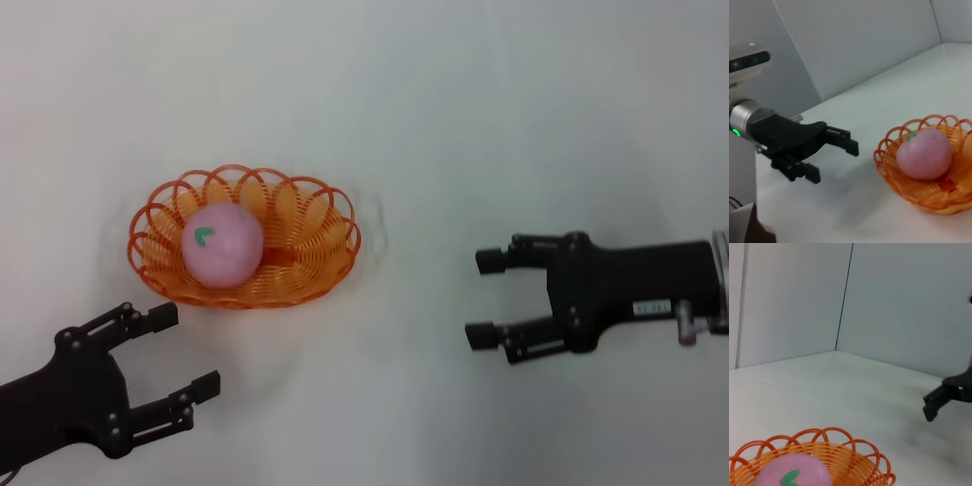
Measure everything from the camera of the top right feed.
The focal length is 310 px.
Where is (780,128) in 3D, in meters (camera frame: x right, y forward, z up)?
(-0.090, 0.406, -0.009)

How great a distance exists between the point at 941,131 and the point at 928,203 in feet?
0.456

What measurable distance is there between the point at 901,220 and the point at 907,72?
0.515m

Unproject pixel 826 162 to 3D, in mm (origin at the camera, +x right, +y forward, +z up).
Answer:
(-41, 520, -70)

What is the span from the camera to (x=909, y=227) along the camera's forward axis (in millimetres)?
316

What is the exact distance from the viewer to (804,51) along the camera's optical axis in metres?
0.814

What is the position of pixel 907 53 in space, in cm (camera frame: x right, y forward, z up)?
(16.5, 88.0, 19.7)

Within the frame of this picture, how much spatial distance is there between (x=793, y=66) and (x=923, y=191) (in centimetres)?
87.1

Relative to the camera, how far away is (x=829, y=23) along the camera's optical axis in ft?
2.632

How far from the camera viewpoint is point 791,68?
1119 mm

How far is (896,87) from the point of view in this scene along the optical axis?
0.717 m

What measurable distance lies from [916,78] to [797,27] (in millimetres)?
327

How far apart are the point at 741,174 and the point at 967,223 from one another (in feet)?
3.559

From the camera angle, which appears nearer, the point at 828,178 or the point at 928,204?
the point at 928,204

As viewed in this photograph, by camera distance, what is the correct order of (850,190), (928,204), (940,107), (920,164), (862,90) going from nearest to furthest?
(928,204) < (920,164) < (850,190) < (940,107) < (862,90)

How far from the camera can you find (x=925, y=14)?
85.6cm

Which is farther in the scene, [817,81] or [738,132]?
[817,81]

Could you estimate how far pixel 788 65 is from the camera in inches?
43.81

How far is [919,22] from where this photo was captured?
0.859m

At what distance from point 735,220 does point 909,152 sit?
69.8 cm

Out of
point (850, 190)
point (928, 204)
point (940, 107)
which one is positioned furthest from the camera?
point (940, 107)

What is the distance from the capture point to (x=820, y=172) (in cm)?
49.6

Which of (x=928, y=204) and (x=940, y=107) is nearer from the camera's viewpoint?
(x=928, y=204)
